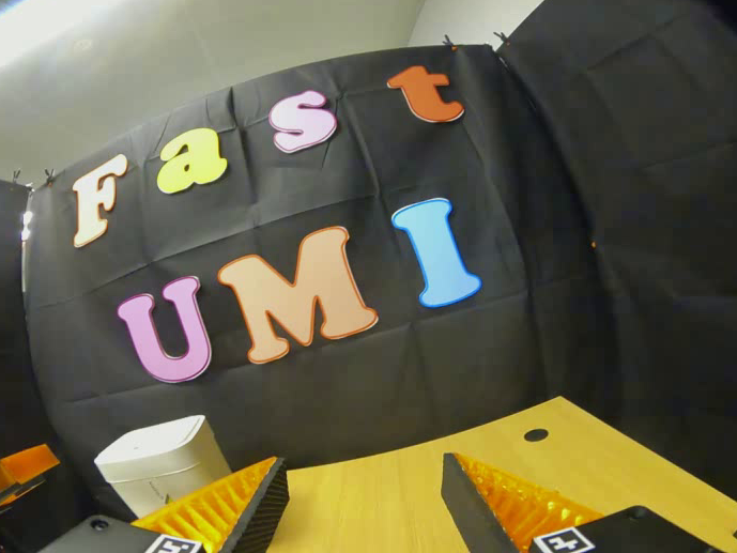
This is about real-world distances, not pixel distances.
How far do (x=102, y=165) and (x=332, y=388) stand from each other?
1207 mm

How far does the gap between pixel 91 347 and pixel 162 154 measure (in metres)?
0.736

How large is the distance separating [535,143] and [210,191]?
3.315ft

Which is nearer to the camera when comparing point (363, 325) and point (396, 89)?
point (363, 325)

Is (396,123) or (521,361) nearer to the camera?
(521,361)

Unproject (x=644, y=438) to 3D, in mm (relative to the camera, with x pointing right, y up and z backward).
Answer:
(909, -523, -756)

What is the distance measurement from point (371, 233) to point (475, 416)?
0.618 meters

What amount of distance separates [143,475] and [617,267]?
126.2 cm

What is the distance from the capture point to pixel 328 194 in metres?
0.963

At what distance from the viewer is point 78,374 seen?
0.794 meters

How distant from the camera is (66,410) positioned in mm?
753

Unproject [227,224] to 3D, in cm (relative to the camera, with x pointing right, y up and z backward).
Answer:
(-39.4, 18.3, -94.2)

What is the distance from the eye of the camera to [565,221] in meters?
0.935

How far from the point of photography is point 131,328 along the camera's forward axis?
0.862m

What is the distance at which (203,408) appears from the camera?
840 millimetres

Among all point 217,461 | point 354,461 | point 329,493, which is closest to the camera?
point 217,461

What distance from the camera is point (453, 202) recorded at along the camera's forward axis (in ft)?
3.129

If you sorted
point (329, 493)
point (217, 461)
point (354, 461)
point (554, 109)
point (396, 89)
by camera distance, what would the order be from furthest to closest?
point (396, 89) > point (554, 109) > point (354, 461) > point (329, 493) > point (217, 461)

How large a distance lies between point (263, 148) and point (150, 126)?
19.31 inches

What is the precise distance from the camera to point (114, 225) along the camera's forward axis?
0.914m

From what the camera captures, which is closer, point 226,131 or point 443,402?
point 443,402

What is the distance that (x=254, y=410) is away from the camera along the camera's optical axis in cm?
84.5

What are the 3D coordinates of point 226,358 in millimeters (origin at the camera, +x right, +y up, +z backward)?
(-383, -239, -870)
